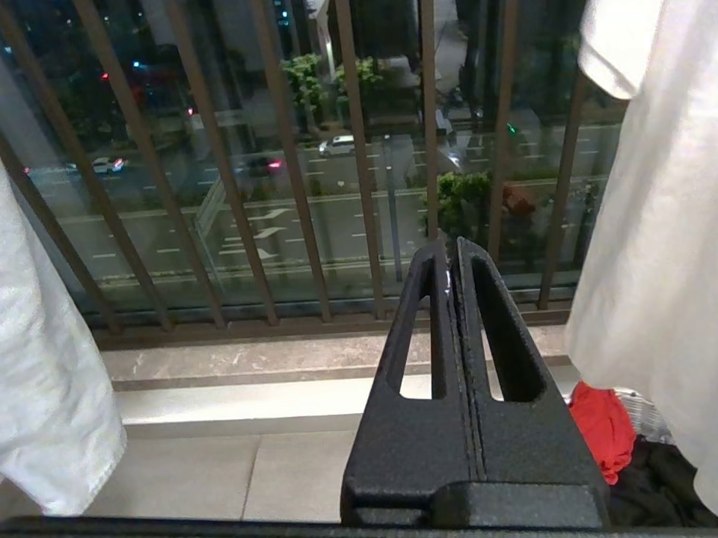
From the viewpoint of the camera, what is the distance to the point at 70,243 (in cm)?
113.8

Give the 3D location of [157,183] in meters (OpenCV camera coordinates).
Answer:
(-0.397, -0.170, 1.010)

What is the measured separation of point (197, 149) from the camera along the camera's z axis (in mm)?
960

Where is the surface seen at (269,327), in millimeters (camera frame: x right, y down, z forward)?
(-214, 143, 1209)

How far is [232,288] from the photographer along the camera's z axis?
3.908 feet

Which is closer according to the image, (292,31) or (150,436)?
(292,31)

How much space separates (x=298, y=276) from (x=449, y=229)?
1.207 ft

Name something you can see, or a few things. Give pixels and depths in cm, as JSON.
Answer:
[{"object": "dark balcony railing", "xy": [286, 186], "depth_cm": 100.2}, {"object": "black garment", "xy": [655, 486], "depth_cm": 81.3}, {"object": "red cloth", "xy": [604, 427], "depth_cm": 82.6}]

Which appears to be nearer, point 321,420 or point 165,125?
point 165,125

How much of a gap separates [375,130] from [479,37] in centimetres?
24.1

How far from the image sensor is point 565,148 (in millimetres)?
895

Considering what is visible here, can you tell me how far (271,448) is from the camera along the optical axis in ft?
4.270

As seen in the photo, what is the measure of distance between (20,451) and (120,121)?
572 mm

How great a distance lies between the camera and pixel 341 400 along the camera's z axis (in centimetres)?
123.4

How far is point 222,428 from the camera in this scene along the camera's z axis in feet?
4.382

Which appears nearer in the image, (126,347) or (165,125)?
(165,125)

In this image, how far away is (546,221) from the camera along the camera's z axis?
3.338 feet

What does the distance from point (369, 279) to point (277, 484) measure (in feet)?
1.869
